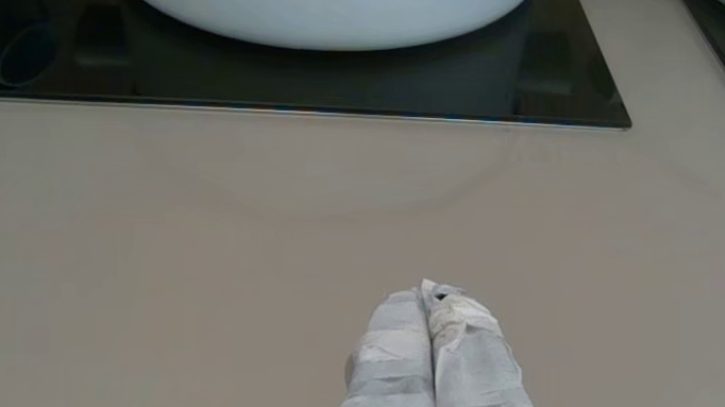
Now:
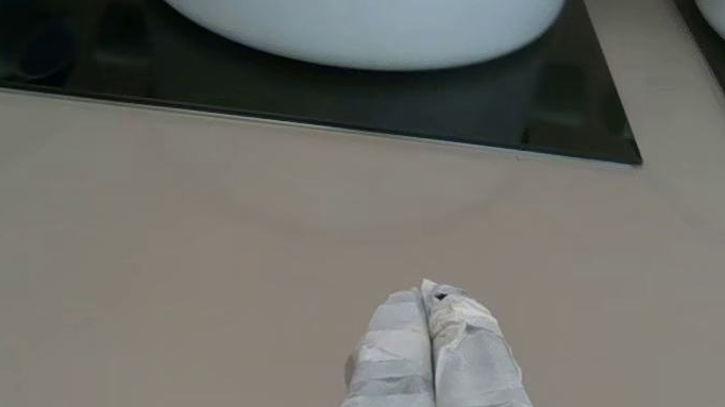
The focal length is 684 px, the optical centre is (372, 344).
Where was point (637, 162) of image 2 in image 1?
[627, 125]
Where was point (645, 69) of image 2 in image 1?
[632, 31]
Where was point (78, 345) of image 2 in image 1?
[73, 347]
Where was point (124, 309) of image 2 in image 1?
[118, 308]
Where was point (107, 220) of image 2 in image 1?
[96, 220]
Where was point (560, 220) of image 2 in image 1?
[552, 189]
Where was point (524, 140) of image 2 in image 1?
[511, 111]
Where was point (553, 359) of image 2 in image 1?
[551, 329]
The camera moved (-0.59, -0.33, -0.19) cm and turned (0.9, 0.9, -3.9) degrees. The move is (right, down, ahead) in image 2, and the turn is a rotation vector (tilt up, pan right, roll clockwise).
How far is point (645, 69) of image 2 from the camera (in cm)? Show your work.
Same point in image 1: (632, 31)
Lens distortion: small
Without the rotation = (632, 31) rotated by (-0.9, -0.9, 3.9) degrees = (638, 63)
Disparity in x = 638 - 645 = -7 px, too small to triangulate
Depth by eye: about 45.1 cm
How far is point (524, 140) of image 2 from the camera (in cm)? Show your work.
Same point in image 1: (511, 111)
Lens distortion: small
Without the rotation = (511, 111) rotated by (-0.9, -0.9, 3.9) degrees = (514, 133)
Disparity in x = 514 - 524 = -10 px
Pixels from centre = 514 - 372 = 142 px
Depth = (focal length * move right - pixels from centre * move ahead) / disparity = (684 * (-0.59) - 142 * (-0.19)) / (-10) = (-403.56 - (-26.98)) / (-10) = -376.58 / (-10) = 37.7 cm
